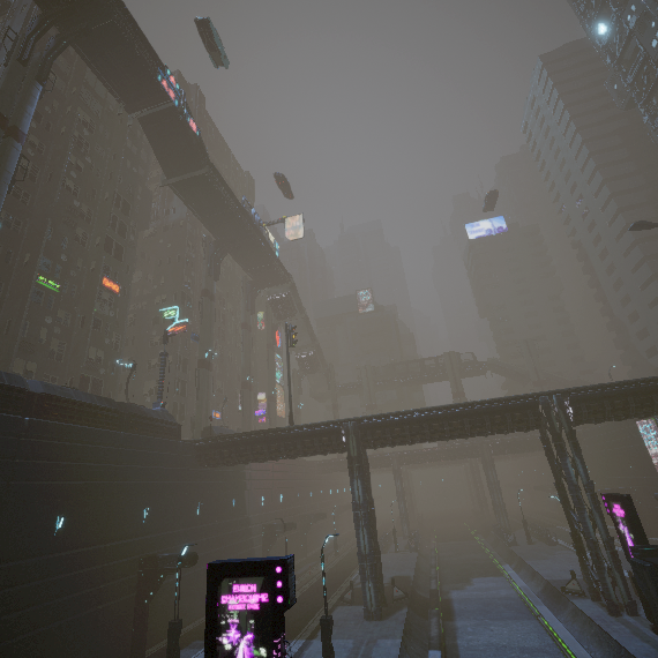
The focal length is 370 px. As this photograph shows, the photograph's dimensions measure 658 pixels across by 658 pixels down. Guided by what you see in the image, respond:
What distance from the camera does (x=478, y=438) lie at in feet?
184

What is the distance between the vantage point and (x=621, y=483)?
44.5 metres

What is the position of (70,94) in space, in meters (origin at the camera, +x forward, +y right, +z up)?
(37.66, -26.87, 24.42)

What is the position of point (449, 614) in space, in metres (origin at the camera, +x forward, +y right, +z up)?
(26.13, 8.37, -19.95)

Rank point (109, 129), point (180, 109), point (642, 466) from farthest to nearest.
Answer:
point (109, 129) → point (642, 466) → point (180, 109)

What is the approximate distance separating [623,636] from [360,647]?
496 inches

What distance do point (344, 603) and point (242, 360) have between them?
32310mm

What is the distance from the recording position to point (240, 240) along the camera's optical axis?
157ft

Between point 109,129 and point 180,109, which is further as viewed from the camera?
point 109,129

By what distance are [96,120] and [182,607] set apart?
46.3 m

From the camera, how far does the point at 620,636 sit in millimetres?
17999

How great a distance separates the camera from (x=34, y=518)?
55.1ft

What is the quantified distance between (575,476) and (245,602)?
23.9 m

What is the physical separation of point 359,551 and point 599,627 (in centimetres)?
1295

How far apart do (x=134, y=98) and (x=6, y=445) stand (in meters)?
31.0

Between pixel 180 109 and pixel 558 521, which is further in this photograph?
pixel 558 521

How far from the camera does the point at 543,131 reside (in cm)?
7773

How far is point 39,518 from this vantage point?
17.0m

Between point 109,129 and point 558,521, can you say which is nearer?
point 109,129

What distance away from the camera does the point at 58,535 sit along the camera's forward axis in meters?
17.7

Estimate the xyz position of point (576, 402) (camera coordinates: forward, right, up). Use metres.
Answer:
(24.20, 15.92, -4.72)

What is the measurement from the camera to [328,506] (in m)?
63.9

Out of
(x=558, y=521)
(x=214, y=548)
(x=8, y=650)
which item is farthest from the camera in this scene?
(x=558, y=521)
